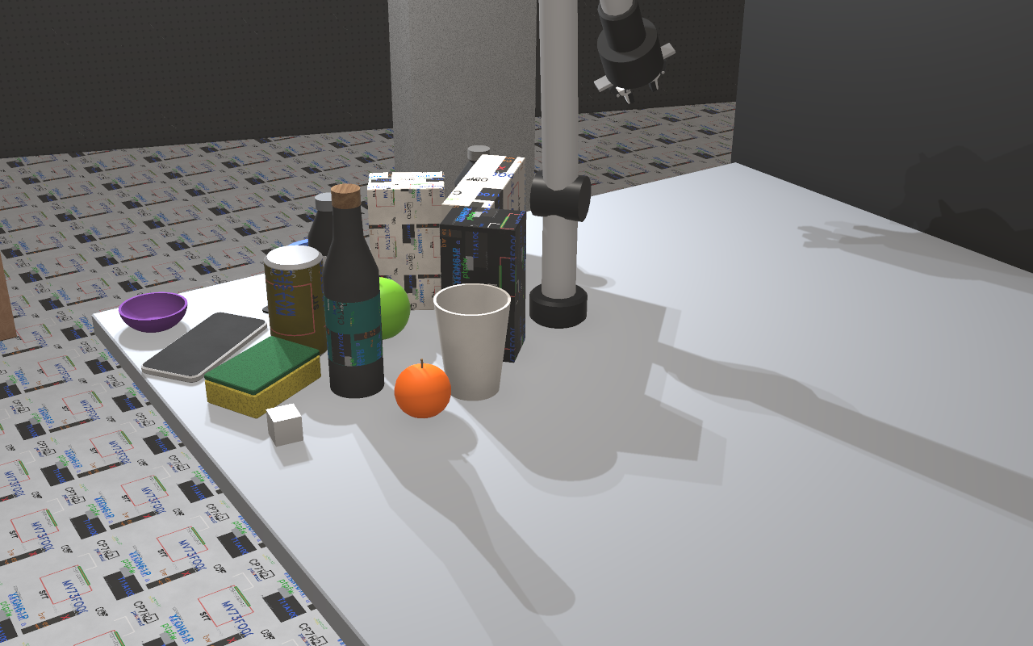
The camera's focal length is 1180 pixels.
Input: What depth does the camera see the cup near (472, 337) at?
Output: About 1.24 meters
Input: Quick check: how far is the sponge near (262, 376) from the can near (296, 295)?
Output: About 0.11 meters
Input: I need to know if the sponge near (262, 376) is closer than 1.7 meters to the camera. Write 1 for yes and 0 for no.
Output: 1
